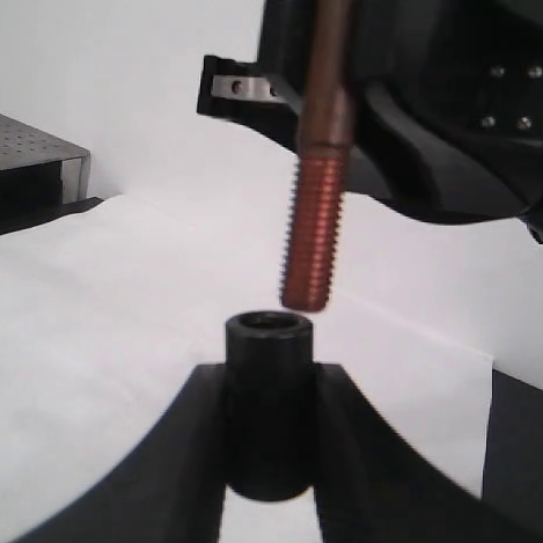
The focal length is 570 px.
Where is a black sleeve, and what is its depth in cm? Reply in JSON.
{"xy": [271, 400], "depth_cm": 10.2}
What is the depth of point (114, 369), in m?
0.511
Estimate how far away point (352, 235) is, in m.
0.740
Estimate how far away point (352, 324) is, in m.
0.696
